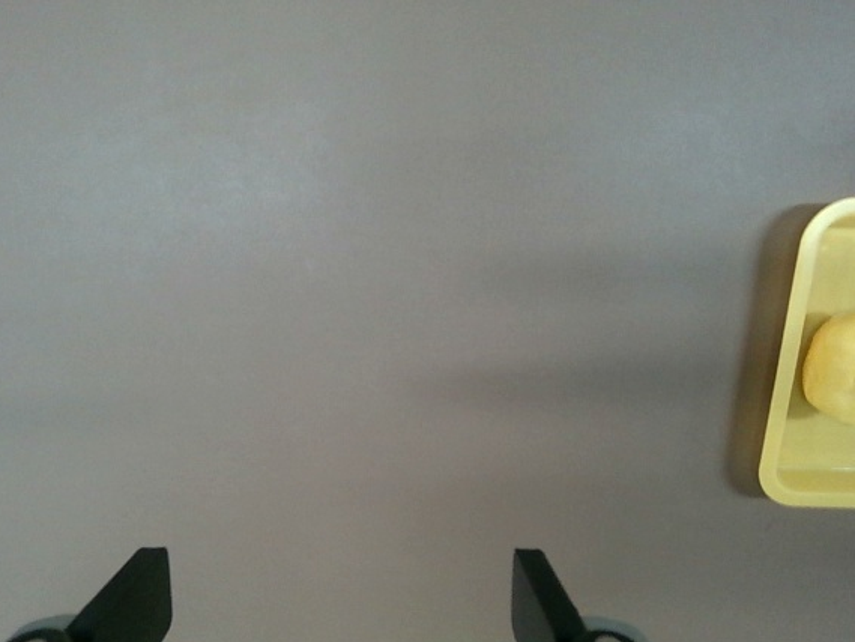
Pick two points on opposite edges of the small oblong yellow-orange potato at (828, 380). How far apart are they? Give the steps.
Physical size ≈ 7.6 cm
Edge pixels: (828, 321), (828, 414)
Size in pixels = 414 - 321 = 93 px
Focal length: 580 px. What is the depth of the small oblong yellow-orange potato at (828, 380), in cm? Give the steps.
Distance = focal length · physical size / size in pixels = 580 · 7.6 / 93 = 47.4 cm
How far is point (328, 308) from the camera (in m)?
0.51
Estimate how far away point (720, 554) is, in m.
0.54
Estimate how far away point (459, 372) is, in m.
0.52
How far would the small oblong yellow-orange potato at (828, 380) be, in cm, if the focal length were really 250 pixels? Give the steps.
Distance = focal length · physical size / size in pixels = 250 · 7.6 / 93 = 20.4 cm
